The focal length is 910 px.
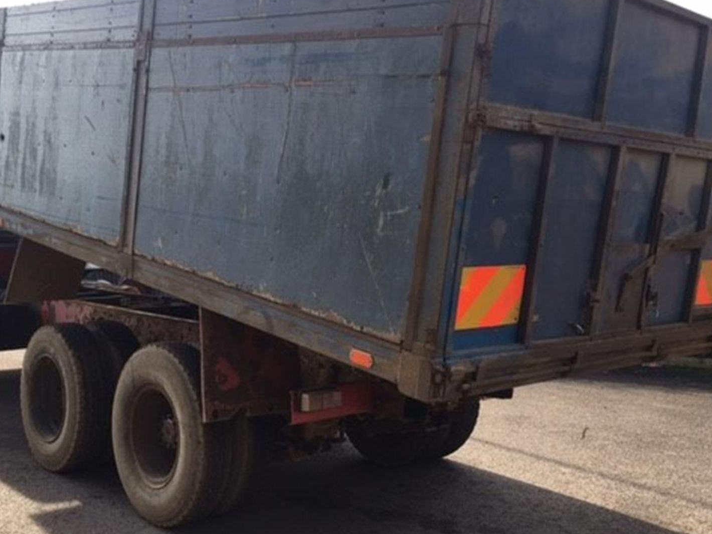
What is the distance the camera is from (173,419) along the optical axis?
218 inches

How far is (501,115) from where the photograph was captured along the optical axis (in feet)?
12.8

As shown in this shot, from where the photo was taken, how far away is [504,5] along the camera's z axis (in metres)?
3.84

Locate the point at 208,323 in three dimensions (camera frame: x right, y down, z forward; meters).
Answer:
(-0.83, 0.32, 5.09)

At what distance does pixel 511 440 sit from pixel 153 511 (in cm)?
354

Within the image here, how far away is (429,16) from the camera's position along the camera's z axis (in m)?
3.89

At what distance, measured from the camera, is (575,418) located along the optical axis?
8.95 meters

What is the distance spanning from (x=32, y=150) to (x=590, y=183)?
166 inches

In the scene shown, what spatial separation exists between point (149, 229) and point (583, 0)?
2828mm

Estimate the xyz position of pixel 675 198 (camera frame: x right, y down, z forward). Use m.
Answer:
(1.76, -0.38, 5.09)

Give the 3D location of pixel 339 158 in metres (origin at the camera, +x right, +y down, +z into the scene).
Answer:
(-0.08, -0.51, 4.27)

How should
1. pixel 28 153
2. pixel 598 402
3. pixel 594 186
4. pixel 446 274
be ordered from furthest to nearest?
pixel 598 402, pixel 28 153, pixel 594 186, pixel 446 274

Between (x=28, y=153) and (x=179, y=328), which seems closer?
(x=179, y=328)

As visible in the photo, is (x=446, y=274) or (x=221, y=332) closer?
(x=446, y=274)

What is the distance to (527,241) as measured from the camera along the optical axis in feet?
14.0

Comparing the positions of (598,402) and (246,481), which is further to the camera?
(598,402)

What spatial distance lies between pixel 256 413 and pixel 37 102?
124 inches

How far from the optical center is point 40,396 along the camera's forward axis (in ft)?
21.9

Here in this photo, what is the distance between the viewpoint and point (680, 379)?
1170cm

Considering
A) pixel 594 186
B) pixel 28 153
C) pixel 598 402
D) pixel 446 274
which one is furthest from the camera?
pixel 598 402

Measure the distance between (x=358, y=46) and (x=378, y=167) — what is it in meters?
0.60

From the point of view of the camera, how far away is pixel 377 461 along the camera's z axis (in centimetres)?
693

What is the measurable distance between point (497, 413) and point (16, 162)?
506 cm
